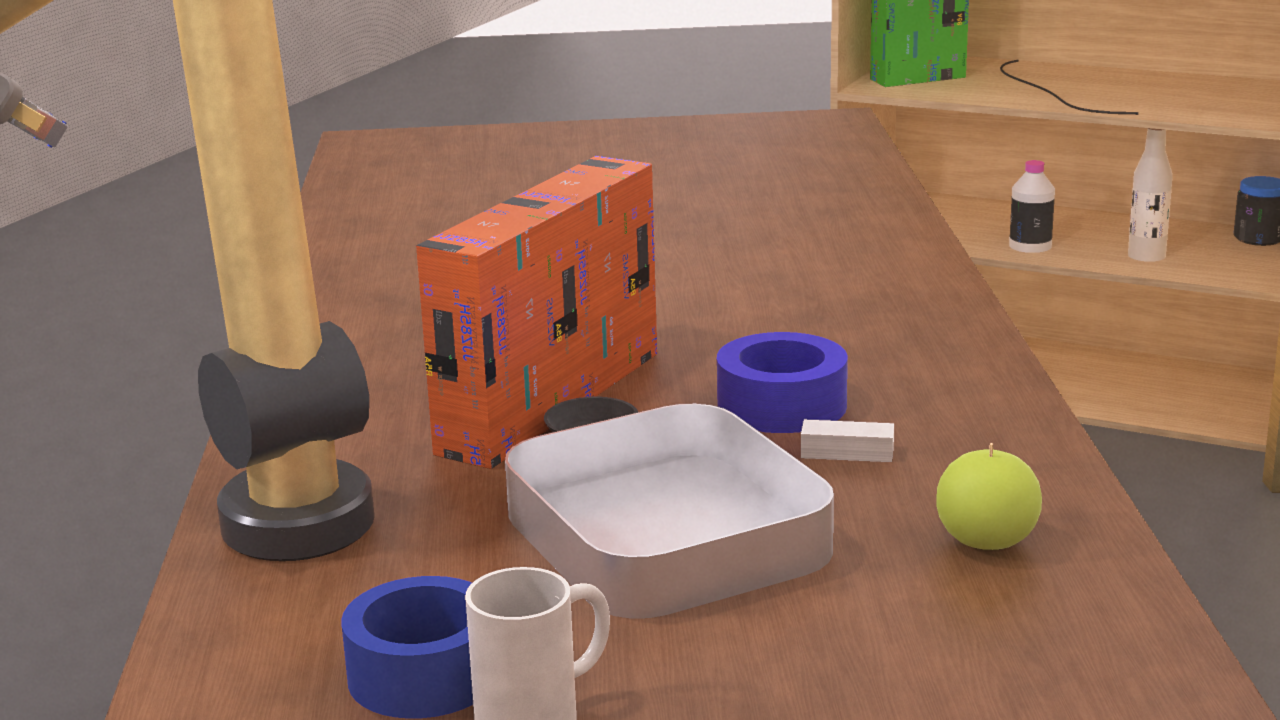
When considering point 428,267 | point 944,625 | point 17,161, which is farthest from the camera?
point 17,161

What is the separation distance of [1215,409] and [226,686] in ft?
7.21

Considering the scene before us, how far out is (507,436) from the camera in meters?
1.57

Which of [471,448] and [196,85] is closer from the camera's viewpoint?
[196,85]

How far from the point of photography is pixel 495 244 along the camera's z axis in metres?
1.51

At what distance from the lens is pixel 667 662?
4.174ft

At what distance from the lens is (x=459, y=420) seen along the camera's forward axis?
155.7 centimetres

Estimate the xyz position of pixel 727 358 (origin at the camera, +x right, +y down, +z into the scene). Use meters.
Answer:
(0.077, -0.001, 1.642)

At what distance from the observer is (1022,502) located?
4.490 feet

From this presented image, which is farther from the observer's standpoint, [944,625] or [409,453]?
[409,453]

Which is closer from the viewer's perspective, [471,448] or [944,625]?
[944,625]

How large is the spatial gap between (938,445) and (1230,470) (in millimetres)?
1479

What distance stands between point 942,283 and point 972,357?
0.20 m

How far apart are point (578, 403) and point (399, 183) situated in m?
0.77

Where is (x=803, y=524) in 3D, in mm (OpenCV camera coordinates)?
(120, 120, 1360)

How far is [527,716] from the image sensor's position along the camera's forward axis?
117.1 cm

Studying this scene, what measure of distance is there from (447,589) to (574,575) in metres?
0.12

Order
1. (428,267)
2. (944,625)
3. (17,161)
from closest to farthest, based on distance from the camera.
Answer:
(944,625)
(428,267)
(17,161)

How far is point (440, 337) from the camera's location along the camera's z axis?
1.53 metres

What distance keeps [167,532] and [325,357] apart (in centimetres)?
150.2

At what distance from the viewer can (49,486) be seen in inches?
116.71

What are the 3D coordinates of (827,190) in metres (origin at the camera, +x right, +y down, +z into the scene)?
(0.226, -0.204, 2.241)

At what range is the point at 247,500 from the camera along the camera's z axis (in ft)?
4.73
